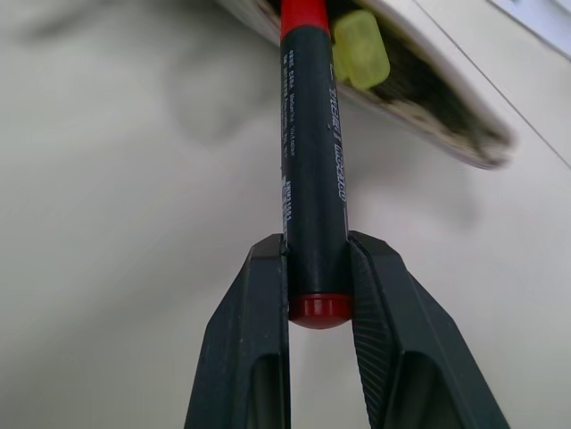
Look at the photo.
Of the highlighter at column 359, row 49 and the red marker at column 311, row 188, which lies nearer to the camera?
the red marker

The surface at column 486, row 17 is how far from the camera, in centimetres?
It's roughly 31.3 cm from the lens.

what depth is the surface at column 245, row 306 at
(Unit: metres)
That's 0.065 m.

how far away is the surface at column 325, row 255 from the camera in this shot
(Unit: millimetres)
Somewhere near 88 mm.

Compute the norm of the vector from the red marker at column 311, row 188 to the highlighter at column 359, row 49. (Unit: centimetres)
Best guess: 7.0 cm.

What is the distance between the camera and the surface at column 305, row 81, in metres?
That's 0.107 m.

